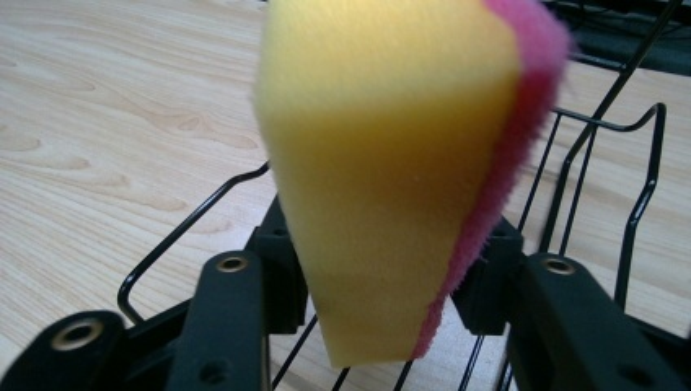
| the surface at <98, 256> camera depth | 0.189 metres. |
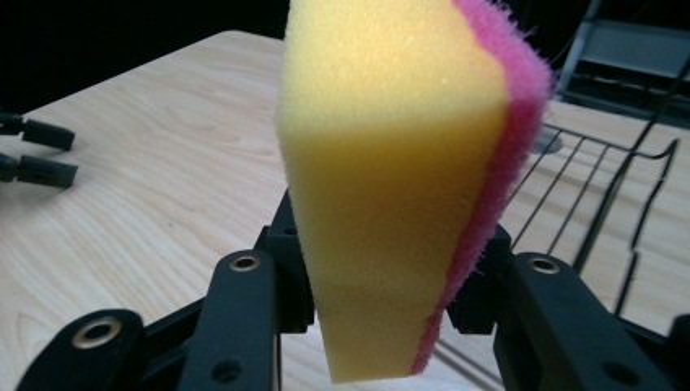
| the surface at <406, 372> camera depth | 0.092 metres. |
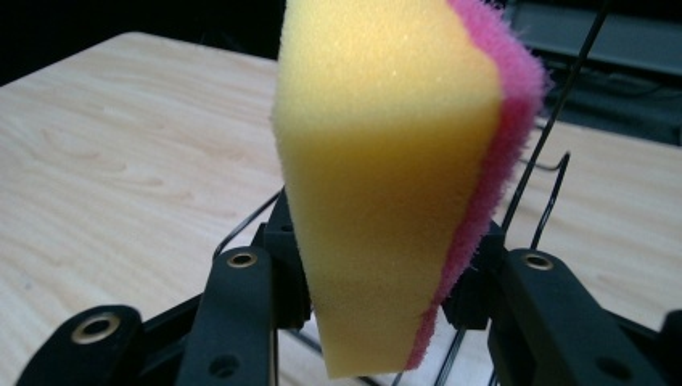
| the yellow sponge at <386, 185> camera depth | 0.041 metres. |
